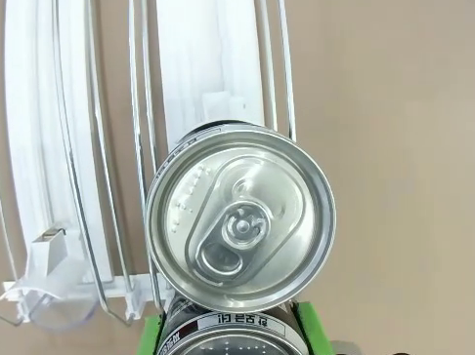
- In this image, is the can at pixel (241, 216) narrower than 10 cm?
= yes
